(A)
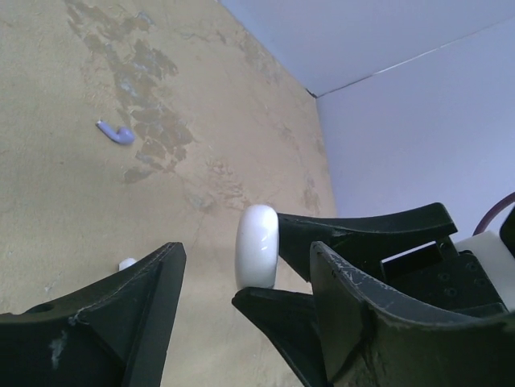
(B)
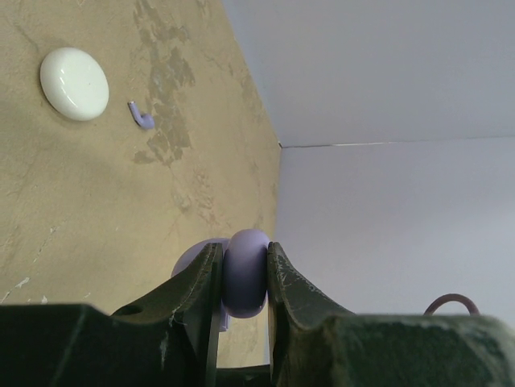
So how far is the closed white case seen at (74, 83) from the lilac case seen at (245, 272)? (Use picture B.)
roughly 183 mm
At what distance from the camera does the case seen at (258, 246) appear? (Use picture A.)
147 mm from the camera.
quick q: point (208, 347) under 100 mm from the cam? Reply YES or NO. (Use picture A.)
NO
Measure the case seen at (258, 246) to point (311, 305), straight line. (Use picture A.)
Best guess: 36 mm.
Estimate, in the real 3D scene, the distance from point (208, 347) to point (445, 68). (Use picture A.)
My estimate is 772 mm.
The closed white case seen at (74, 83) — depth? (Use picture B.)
It's roughly 212 mm from the lens.
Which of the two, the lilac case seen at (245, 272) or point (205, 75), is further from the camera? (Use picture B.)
Point (205, 75), I'd say.
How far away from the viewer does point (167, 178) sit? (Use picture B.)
357 mm from the camera.
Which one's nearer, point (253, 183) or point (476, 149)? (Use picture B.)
Looks like point (253, 183).
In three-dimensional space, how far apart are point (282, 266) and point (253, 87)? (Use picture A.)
roughly 303 mm
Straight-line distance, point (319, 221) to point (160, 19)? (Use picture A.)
Estimated: 326 mm.
